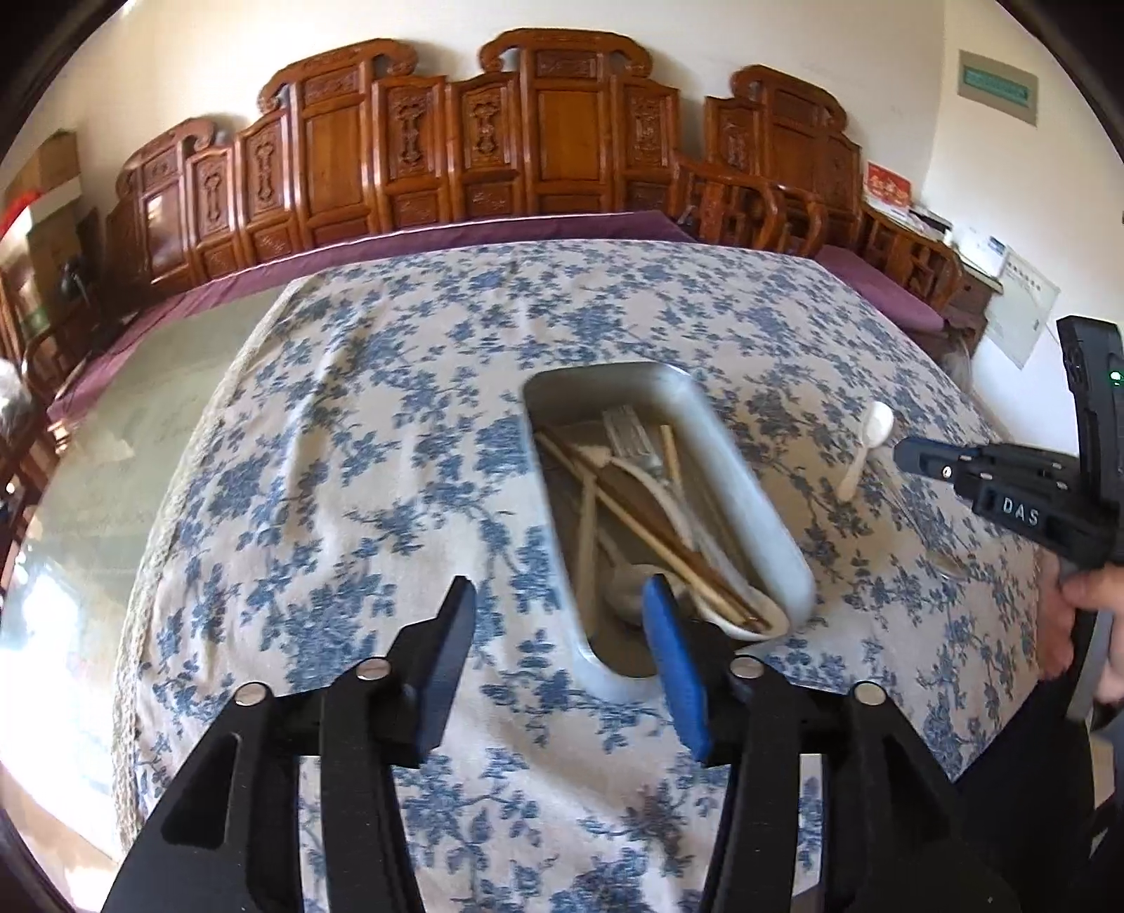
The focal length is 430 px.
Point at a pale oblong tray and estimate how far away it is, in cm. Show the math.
Pixel: (738, 485)
Endpoints: (550, 544), (768, 498)
Span in pixels = sqrt((768 - 550)**2 + (544 - 498)**2) = 223 px
Actual span ~ 13.3 cm
Distance = focal length * actual span / span in pixels = 430 * 13.3 / 223 = 25.6 cm
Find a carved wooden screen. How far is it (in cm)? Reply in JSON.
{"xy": [492, 141], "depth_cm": 96.5}
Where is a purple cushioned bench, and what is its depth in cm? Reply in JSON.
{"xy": [879, 281], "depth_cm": 96.4}
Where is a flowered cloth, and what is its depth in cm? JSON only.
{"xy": [352, 436], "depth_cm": 32.3}
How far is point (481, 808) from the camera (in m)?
0.161
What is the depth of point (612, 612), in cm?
23.5
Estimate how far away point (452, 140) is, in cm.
94.1
